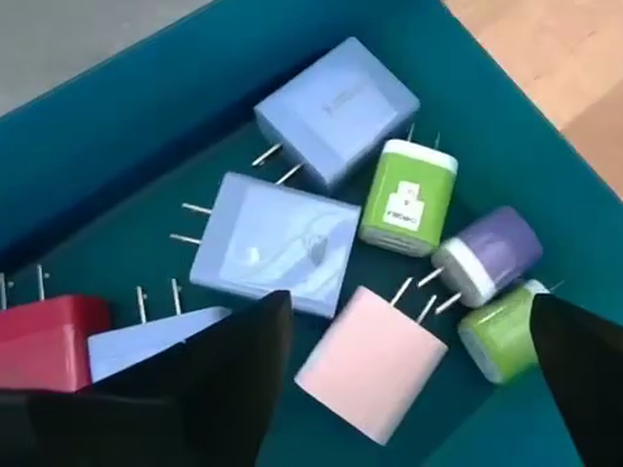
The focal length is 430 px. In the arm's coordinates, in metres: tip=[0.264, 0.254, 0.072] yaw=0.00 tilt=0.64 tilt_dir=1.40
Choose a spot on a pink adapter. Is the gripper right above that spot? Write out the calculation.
Pink adapter: pixel (373, 369)
Where the gripper would land: (381, 324)
Error right in the picture: about -0.002 m
Error up in the picture: about -0.017 m
Picture right, in the arm's axes = (cos(yaw), sin(yaw)) = (cos(0.00), sin(0.00)) = (1.000, 0.000)
Picture up, in the arm's axes = (-sin(yaw), cos(yaw)) = (0.000, 1.000)
Move = error right * picture right + error up * picture up = -0.002 * (1.000, 0.000) + (-0.017) * (0.000, 1.000) = (-0.002, -0.017) m
Goal = tip + move = (0.264, 0.254) + (-0.002, -0.017) = (0.262, 0.237) m
Distance to move = sqrt((-0.002)^2 + (-0.017)^2) = 0.017 m
Lined up (within 0.02 m)? 0.017 < 0.02, so yes
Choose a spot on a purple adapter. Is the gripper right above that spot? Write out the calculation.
Purple adapter: pixel (491, 251)
Where the gripper would land: (381, 324)
Error right in the picture: about 0.045 m
Error up in the picture: about 0.028 m
Picture right, in the arm's axes = (cos(yaw), sin(yaw)) = (cos(0.00), sin(0.00)) = (1.000, 0.000)
Picture up, in the arm's axes = (-sin(yaw), cos(yaw)) = (0.000, 1.000)
Move = error right * picture right + error up * picture up = 0.045 * (1.000, 0.000) + 0.028 * (0.000, 1.000) = (0.045, 0.028) m
Goal = tip + move = (0.264, 0.254) + (0.045, 0.028) = (0.309, 0.282) m
Distance to move = sqrt(0.045^2 + 0.028^2) = 0.053 m
Lined up (within 0.02 m)? 0.053 >= 0.02, so no
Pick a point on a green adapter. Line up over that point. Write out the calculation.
Green adapter: pixel (407, 200)
Where the gripper would land: (381, 324)
Error right in the picture: about 0.011 m
Error up in the picture: about 0.048 m
Picture right, in the arm's axes = (cos(yaw), sin(yaw)) = (cos(0.00), sin(0.00)) = (1.000, 0.000)
Picture up, in the arm's axes = (-sin(yaw), cos(yaw)) = (0.000, 1.000)
Move = error right * picture right + error up * picture up = 0.011 * (1.000, 0.000) + 0.048 * (0.000, 1.000) = (0.011, 0.048) m
Goal = tip + move = (0.264, 0.254) + (0.011, 0.048) = (0.275, 0.302) m
Distance to move = sqrt(0.011^2 + 0.048^2) = 0.049 m
Lined up to begin with (within 0.02 m)? 0.049 >= 0.02, so no
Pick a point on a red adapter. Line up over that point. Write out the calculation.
Red adapter: pixel (26, 342)
Where the gripper would land: (381, 324)
Error right in the picture: about -0.124 m
Error up in the picture: about -0.007 m
Picture right, in the arm's axes = (cos(yaw), sin(yaw)) = (cos(0.00), sin(0.00)) = (1.000, 0.000)
Picture up, in the arm's axes = (-sin(yaw), cos(yaw)) = (0.000, 1.000)
Move = error right * picture right + error up * picture up = -0.124 * (1.000, 0.000) + (-0.007) * (0.000, 1.000) = (-0.124, -0.007) m
Goal = tip + move = (0.264, 0.254) + (-0.124, -0.007) = (0.140, 0.247) m
Distance to move = sqrt((-0.124)^2 + (-0.007)^2) = 0.124 m
Lined up to begin with (within 0.02 m)? 0.124 >= 0.02, so no
